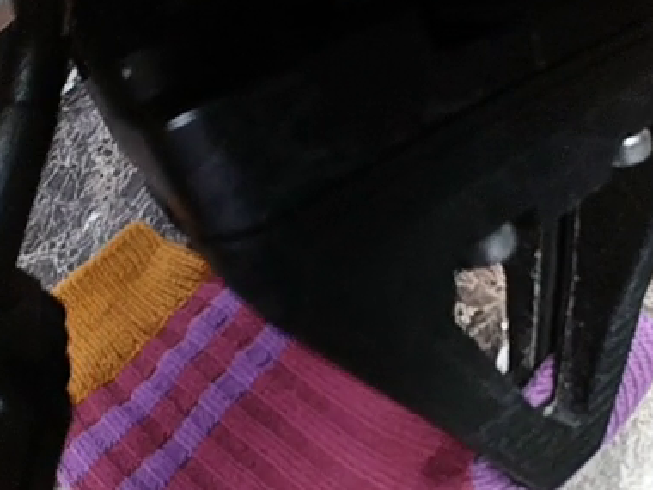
**How far away does the surface at (397, 477) sit from the point where this was shot? A rough figure will do.**
123 mm, roughly.

**does the surface at (566, 30) sit closer to the lens than the surface at (310, 437) does
Yes or no?**
Yes.

**Can you tell if the surface at (193, 279) is closer to the camera than the surface at (629, 315)? Yes or no?**
No.

**Depth of the surface at (79, 191) from the viewer? A rough figure will do.**
228 mm, roughly.

**I'd like the distance from the camera to the surface at (160, 387). A rough figure will do.**
166 mm.

**Kindly provide the distance between the surface at (566, 30) and the surface at (79, 191). A rough figure will do.**
Roughly 221 mm.

